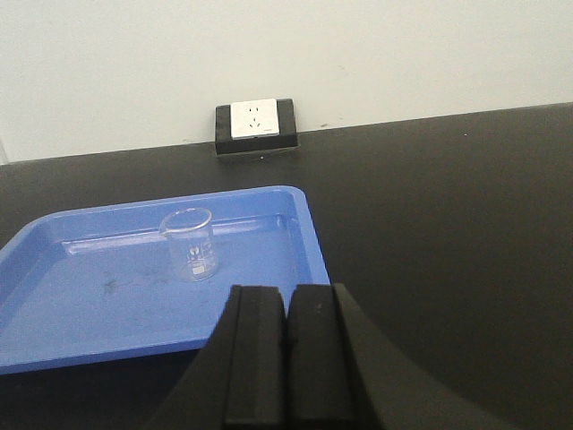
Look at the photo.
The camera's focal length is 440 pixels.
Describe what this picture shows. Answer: A clear beaker stands in a shallow blue tray on a black bench, with a white socket in a black housing behind it by a pale wall and dark gripper fingers in the foreground.
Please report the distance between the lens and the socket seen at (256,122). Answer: 802mm
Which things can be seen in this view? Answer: Tray, beaker, power socket, black bench, wall, gripper fingers
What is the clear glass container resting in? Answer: A blue tray
